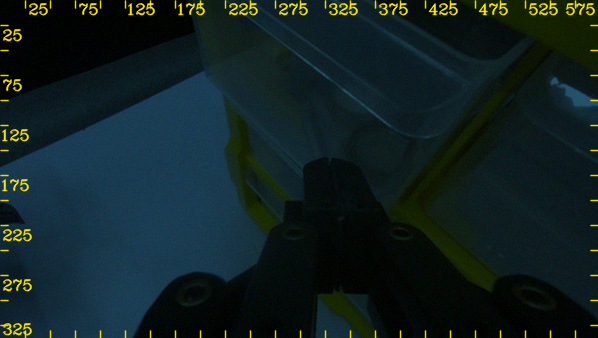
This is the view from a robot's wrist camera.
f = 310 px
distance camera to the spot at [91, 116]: 129.1cm
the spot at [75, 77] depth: 137.7cm
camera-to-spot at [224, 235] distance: 33.6cm
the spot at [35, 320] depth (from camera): 28.4cm
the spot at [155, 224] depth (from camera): 33.8cm
